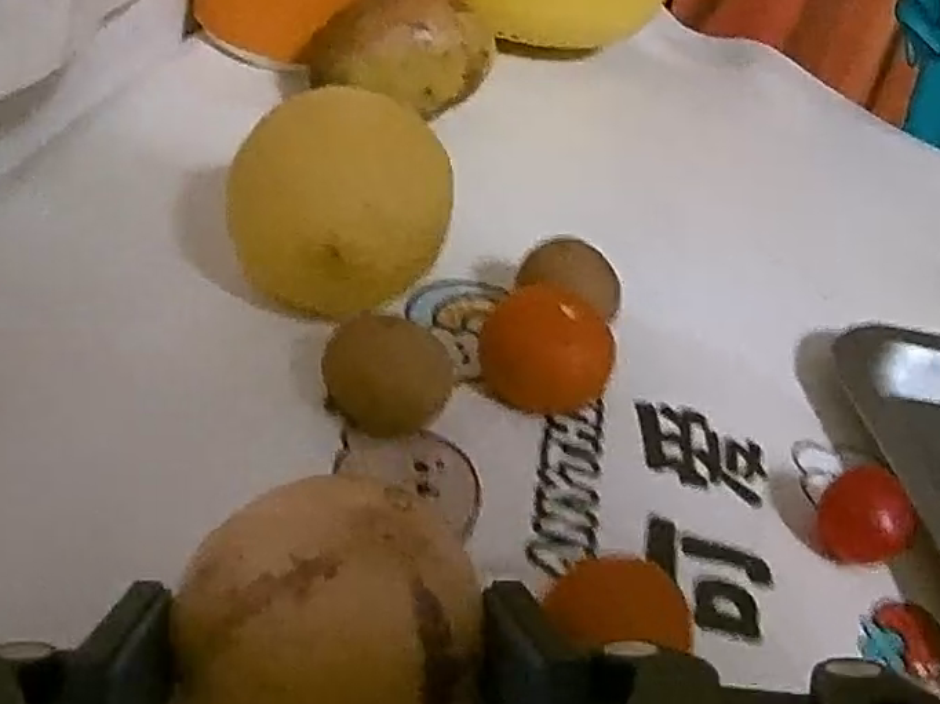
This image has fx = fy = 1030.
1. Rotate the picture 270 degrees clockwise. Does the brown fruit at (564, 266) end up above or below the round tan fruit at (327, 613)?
Above
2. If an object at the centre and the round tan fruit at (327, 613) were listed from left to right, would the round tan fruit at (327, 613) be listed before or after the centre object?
Before
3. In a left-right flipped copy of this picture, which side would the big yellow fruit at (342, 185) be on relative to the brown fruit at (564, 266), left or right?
Right
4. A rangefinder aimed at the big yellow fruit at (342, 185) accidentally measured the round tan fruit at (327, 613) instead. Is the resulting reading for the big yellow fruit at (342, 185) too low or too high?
Too low
